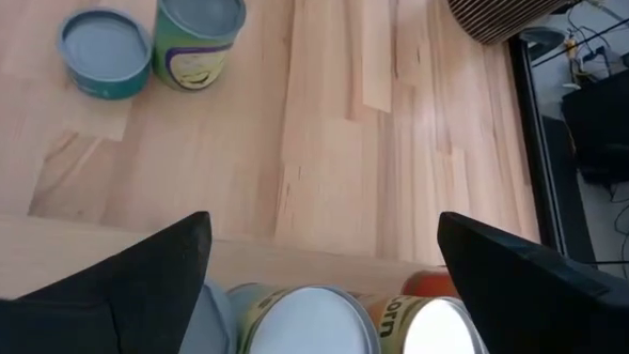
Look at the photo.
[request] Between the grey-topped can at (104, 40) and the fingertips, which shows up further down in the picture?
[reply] the fingertips
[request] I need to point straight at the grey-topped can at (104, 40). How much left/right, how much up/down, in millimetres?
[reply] left by 163 mm, up by 53 mm
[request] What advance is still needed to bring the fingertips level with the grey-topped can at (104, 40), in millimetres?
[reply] around 191 mm
